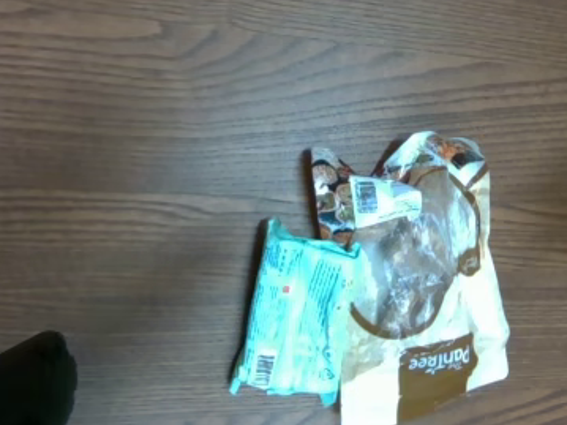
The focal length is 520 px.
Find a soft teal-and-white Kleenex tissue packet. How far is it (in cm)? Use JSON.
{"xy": [296, 337], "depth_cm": 36.3}
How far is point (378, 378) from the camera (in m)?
0.376
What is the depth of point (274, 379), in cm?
36.2
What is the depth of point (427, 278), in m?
0.386
